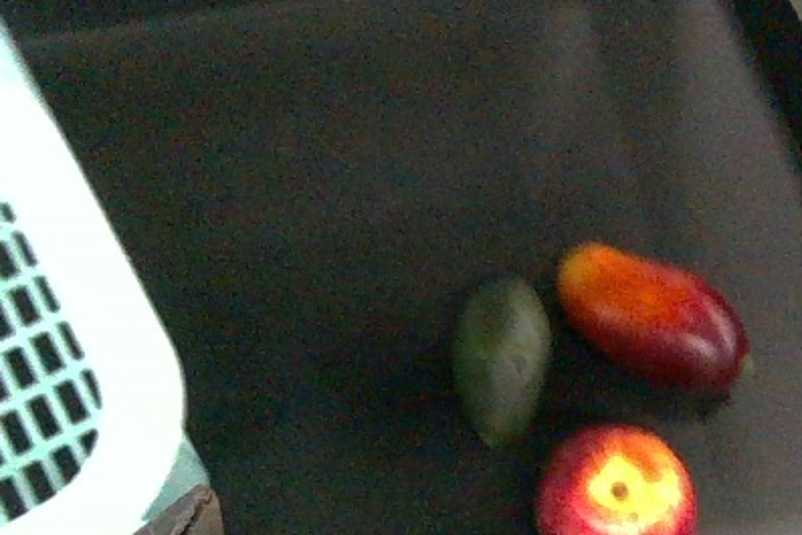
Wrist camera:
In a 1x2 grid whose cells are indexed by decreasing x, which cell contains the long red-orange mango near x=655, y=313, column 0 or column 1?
Column 0.
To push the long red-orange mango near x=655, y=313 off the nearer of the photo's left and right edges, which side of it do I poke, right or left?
Left.
